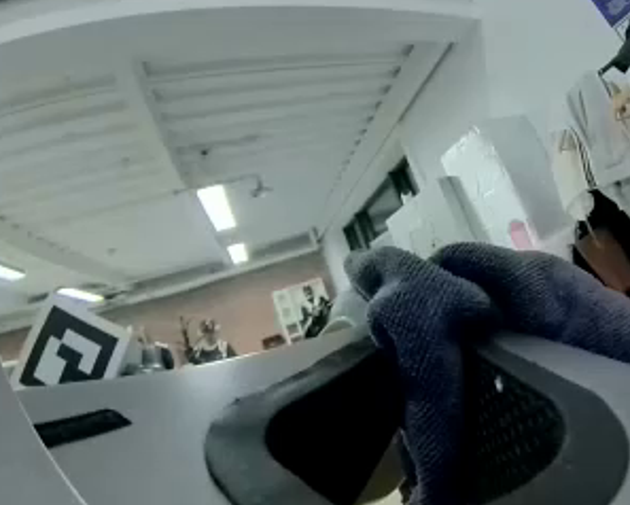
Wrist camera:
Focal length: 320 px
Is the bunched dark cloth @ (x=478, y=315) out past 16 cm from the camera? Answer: no
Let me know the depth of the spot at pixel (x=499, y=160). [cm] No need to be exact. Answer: Depth: 123 cm.
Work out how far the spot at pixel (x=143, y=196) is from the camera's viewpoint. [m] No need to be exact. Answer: 3.08 m, roughly.
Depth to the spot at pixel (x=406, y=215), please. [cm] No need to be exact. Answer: The spot at pixel (x=406, y=215) sits about 210 cm away.
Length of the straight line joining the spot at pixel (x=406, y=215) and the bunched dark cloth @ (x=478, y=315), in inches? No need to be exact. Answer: Close to 83 in.
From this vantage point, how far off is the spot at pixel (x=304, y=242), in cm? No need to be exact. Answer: It's about 553 cm away.
